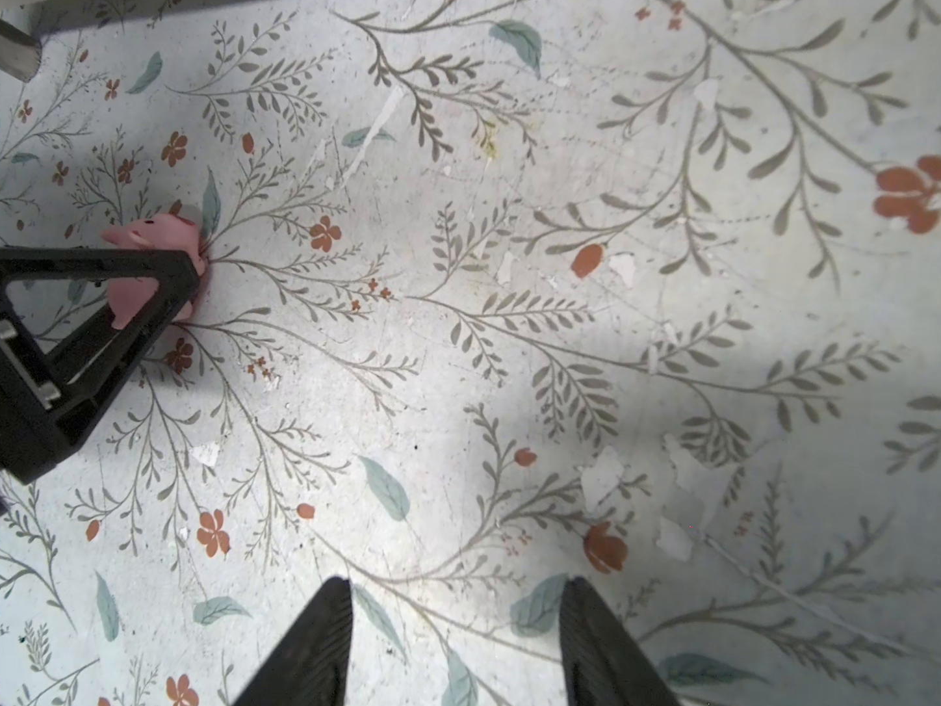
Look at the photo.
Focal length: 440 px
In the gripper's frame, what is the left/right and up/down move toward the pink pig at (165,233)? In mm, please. left by 122 mm / up by 45 mm
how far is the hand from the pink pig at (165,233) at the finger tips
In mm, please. 182 mm
